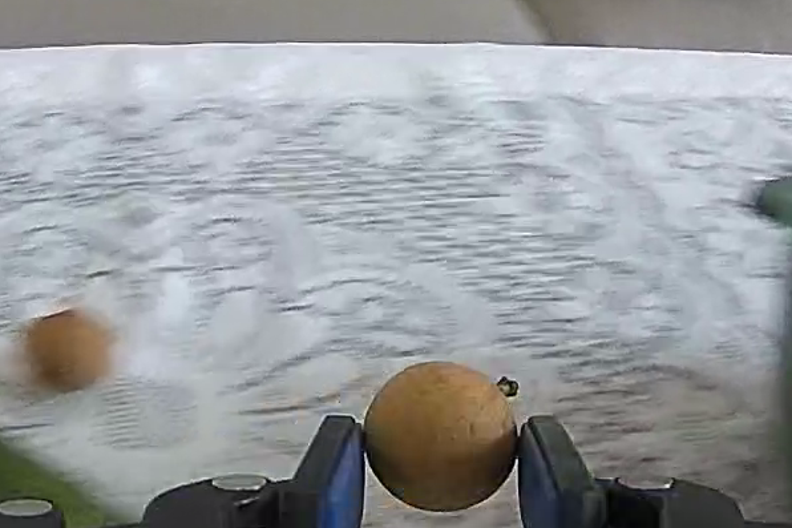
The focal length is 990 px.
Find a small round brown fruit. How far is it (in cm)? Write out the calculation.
Position in the image: (441, 436)
Edge pixels: (439, 362), (439, 511)
Size in the image = 511 - 362 = 149 px
True size ≈ 2.3 cm
Distance from the camera = focal length · true size / size in the image = 990 · 2.3 / 149 = 15.3 cm
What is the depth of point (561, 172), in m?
0.46
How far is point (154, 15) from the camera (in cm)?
56.2
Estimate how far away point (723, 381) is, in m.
0.34
